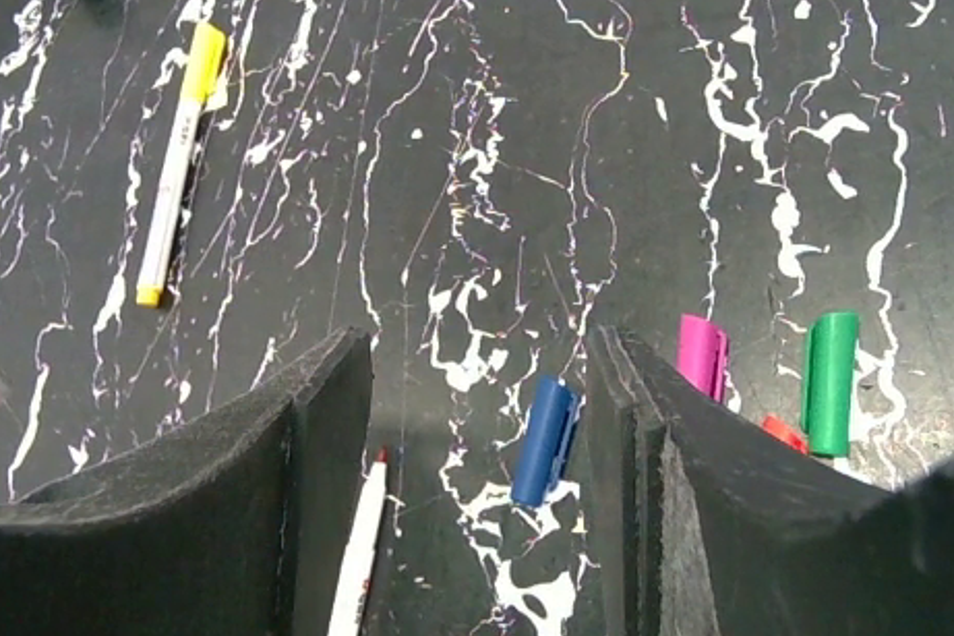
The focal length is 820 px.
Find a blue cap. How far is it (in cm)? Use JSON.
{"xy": [543, 440], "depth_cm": 26.5}
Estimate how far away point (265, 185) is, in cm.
36.1
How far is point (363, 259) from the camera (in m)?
0.327
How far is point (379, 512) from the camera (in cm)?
28.6
